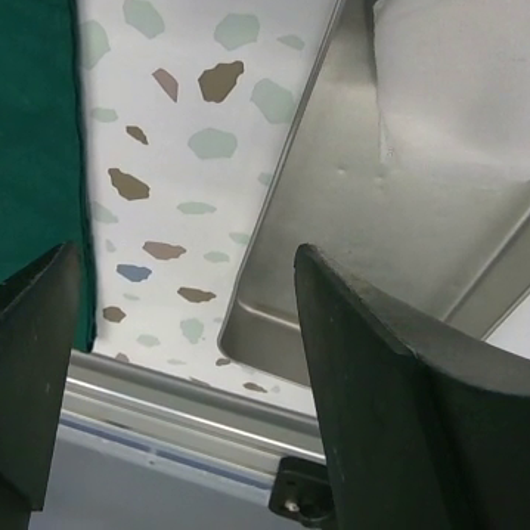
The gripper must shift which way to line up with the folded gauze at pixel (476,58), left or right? right
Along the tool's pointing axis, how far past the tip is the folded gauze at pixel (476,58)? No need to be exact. 2 in
